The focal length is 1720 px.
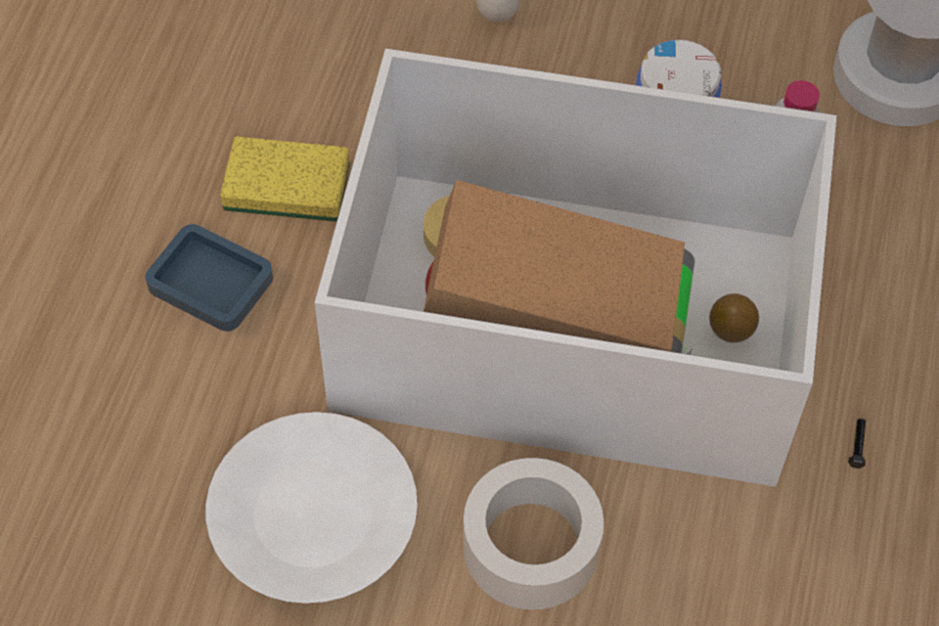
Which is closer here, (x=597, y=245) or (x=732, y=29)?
(x=597, y=245)

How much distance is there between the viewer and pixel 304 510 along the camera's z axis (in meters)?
1.40

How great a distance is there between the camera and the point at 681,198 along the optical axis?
60.51 inches

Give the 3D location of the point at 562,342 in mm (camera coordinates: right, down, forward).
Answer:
(70, 23, 1298)

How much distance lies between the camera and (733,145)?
146.2 cm

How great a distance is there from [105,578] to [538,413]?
37.1cm

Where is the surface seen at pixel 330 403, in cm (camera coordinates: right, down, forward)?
(-11.7, 7.6, 144.5)

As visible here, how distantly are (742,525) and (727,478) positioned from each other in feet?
0.14

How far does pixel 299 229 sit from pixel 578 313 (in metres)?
0.33

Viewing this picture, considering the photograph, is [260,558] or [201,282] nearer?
[260,558]

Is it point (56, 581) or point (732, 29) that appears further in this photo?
point (732, 29)

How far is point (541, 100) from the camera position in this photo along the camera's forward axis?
145.9cm

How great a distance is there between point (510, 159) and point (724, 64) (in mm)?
270

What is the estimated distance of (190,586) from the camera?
137.1 centimetres

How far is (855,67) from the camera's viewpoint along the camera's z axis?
1.62 meters

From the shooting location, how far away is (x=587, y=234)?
137.7 centimetres

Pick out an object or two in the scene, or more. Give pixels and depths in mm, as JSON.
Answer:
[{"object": "box", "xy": [553, 270], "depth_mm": 1355}, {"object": "ball", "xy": [734, 318], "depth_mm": 1462}]

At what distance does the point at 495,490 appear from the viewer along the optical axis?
4.482 feet
